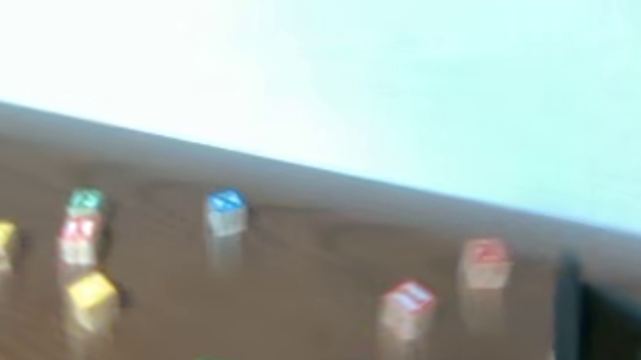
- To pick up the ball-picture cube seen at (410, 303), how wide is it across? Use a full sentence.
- The ball-picture cube seen at (410, 303) measures 45 mm across.
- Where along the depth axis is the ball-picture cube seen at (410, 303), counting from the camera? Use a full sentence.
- The ball-picture cube seen at (410, 303) appears at a camera distance of 482 mm.
